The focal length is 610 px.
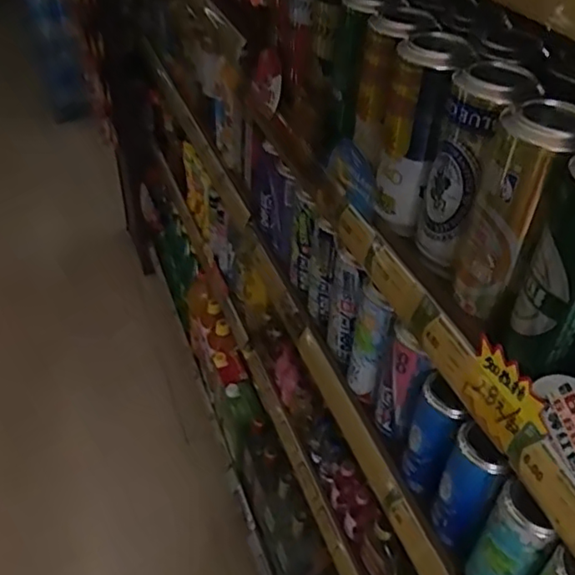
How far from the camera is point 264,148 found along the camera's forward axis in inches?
33.39

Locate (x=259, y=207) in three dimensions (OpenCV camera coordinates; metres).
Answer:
(-0.042, -0.122, 0.919)

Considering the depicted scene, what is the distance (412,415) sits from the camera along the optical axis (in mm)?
607

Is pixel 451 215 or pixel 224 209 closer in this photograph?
pixel 451 215

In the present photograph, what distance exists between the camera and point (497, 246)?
42.0 centimetres

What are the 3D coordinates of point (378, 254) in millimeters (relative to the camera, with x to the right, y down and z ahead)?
(84, -30, 559)

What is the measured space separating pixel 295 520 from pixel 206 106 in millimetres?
789

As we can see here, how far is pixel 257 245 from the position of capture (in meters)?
0.969

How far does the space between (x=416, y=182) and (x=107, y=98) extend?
158.9 centimetres

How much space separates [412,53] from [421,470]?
39.2cm

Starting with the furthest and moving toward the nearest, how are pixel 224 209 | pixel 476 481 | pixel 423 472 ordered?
pixel 224 209 → pixel 423 472 → pixel 476 481

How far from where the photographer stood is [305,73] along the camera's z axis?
68.8 cm

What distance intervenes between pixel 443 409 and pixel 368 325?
0.131 metres

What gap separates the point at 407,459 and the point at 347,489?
0.281 m

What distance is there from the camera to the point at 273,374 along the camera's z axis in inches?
43.09

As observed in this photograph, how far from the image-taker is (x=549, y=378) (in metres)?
0.389

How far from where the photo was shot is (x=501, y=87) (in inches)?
16.51

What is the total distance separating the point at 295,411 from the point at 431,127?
641 millimetres

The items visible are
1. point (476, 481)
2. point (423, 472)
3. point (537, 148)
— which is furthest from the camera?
point (423, 472)

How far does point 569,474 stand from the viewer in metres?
0.377

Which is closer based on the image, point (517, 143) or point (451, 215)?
point (517, 143)

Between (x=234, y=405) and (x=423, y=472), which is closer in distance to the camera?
(x=423, y=472)

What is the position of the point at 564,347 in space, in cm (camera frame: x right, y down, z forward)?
(17.2, 3.7, 37.8)
